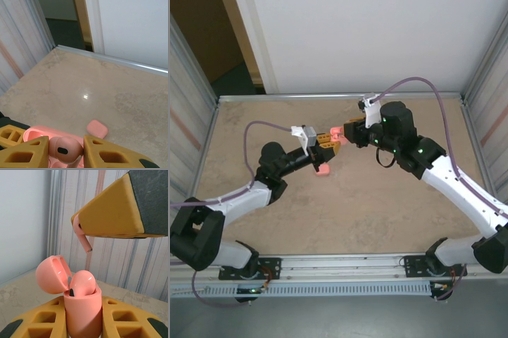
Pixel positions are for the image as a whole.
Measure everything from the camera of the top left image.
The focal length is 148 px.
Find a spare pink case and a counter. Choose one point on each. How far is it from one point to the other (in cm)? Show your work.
Spare pink case: pixel (97, 128), depth ≈ 42.9 cm
Counter: pixel (126, 98), depth ≈ 48.9 cm
Offset across the image ≈ 13.9 cm
Depth offset = 48.9 − 42.9 = 6.0 cm
Straight-line distance = √(offset across the image² + depth offset²) = √(13.9² + 6.0²) = 15.1 cm
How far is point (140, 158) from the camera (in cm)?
6.4
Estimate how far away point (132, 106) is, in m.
0.46
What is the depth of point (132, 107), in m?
0.46
